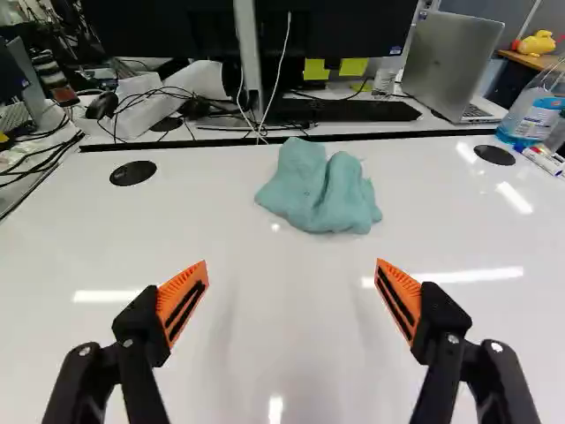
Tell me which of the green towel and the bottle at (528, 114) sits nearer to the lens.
the green towel
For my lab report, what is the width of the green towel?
20.8 centimetres
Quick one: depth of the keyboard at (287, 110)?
57.0 centimetres
